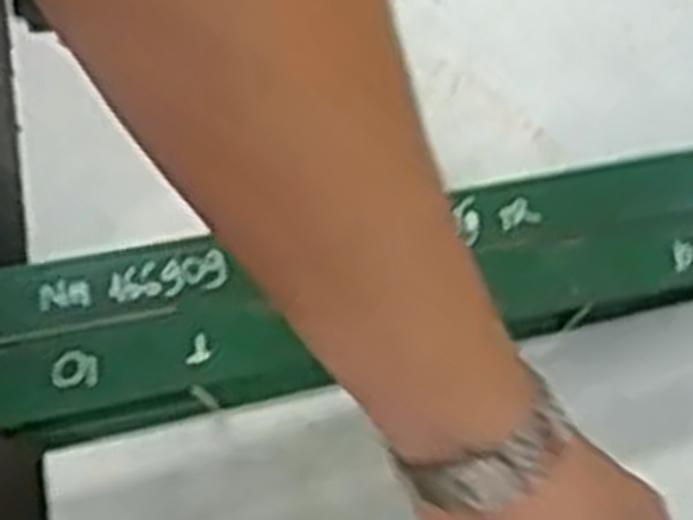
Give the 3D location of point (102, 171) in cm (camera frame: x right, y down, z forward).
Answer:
(-12.4, -4.7, 73.0)

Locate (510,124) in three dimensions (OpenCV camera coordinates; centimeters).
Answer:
(8.5, -7.0, 70.0)

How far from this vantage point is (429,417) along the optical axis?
0.453 meters

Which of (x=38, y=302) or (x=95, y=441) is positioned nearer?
(x=38, y=302)

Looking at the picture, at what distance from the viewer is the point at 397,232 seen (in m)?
0.407

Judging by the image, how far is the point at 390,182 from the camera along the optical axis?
1.311ft

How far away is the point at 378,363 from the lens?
440 millimetres

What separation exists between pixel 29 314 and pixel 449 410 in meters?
0.233

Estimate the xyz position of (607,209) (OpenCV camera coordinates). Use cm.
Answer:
(12.1, -2.3, 62.0)

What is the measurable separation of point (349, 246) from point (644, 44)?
358 millimetres

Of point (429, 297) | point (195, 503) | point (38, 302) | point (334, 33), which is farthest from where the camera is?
point (195, 503)

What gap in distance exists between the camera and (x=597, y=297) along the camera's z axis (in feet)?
2.020

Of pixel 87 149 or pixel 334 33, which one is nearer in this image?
pixel 334 33

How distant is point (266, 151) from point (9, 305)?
0.250m

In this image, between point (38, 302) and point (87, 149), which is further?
point (87, 149)

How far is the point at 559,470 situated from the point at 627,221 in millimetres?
182

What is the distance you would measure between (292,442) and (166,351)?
0.112m

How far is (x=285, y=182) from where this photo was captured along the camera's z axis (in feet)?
1.310

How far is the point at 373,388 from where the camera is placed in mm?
456

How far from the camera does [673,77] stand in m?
0.704

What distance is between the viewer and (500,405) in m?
0.445

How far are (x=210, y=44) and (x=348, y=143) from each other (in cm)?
4.7

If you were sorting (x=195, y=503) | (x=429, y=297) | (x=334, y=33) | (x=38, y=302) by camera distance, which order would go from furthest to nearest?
(x=195, y=503)
(x=38, y=302)
(x=429, y=297)
(x=334, y=33)
